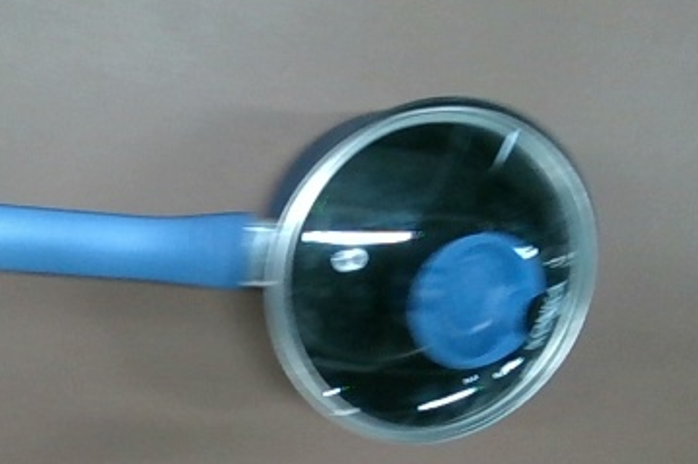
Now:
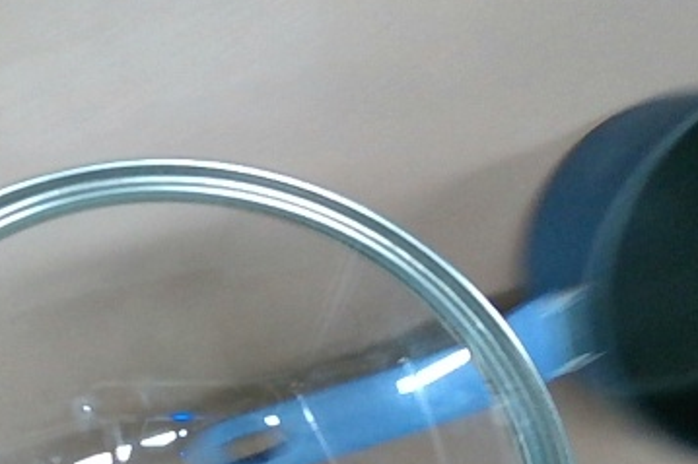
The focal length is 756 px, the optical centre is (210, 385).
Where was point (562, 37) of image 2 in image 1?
[355, 33]
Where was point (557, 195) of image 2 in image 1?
[305, 153]
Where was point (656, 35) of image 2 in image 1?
[426, 64]
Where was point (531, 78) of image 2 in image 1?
[321, 55]
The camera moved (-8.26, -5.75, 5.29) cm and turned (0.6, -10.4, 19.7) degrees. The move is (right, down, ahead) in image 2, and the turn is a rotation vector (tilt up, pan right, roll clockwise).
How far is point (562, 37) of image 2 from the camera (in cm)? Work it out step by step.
Match in image 1: (355, 33)
Lens distortion: small
Without the rotation = (355, 33) rotated by (-0.6, 10.4, -19.7) degrees = (366, -23)
Disparity in x = 366 − 562 = -196 px
Pixels from centre = 366 − 210 = 156 px
Depth = (focal length × move right − pixels from centre × move ahead) / disparity = (756 × (-8.26) − 156 × 5.29) / (-196) = (-6244.56 − 825.24) / (-196) = -7069.8 / (-196) = 36.1 cm
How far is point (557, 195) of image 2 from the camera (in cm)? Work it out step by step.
Match in image 1: (305, 153)
Lens distortion: small
Without the rotation = (305, 153) rotated by (-0.6, 10.4, -19.7) degrees = (359, 112)
Disparity in x = 359 − 557 = -198 px
Pixels from centre = 359 − 210 = 149 px
Depth = (focal length × move right − pixels from centre × move ahead) / disparity = (756 × (-8.26) − 149 × 5.29) / (-198) = (-6244.56 − 788.21) / (-198) = -7032.77 / (-198) = 35.5 cm
